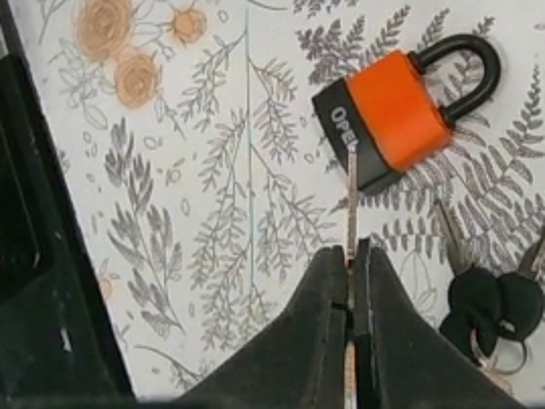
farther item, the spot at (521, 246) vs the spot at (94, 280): the spot at (94, 280)
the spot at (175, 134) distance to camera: 38.5 centimetres
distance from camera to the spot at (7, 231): 43.1 centimetres
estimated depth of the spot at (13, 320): 43.1 centimetres
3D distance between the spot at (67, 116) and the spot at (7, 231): 6.8 centimetres
